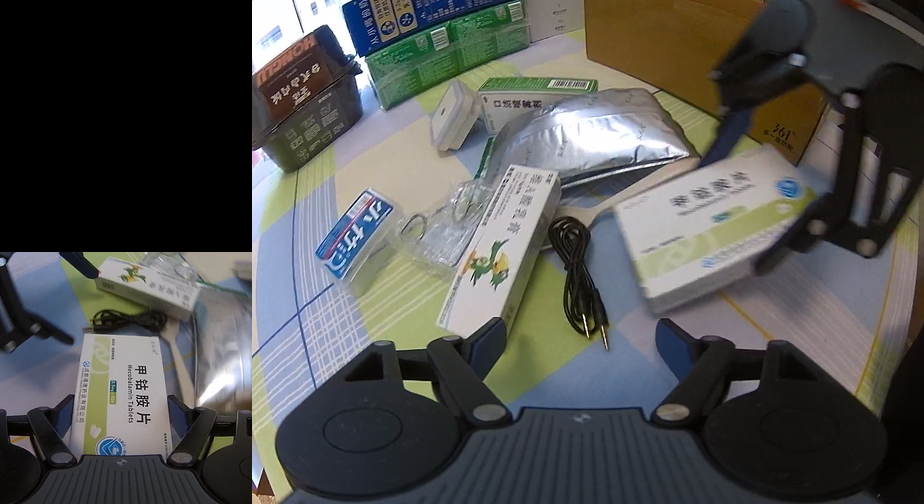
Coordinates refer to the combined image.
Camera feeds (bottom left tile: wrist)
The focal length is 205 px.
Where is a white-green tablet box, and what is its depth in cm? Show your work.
Position in the image: (122, 393)
Opposite edges: (75, 393), (166, 397)
Span in pixels = sqrt((166 - 75)^2 + (397 - 393)^2) = 91 px
Physical span ≈ 5.8 cm
Distance from the camera = focal length * physical span / span in pixels = 205 * 5.8 / 91 = 13.1 cm
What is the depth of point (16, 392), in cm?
19.5
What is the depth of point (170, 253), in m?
0.262
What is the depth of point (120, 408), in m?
0.120
